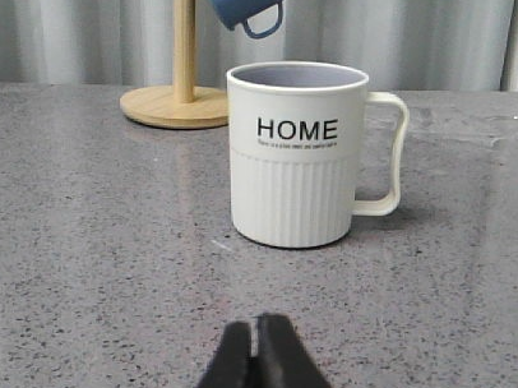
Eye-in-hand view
distance from fingertips to the HOME mug at (296, 153)? Around 223 mm.
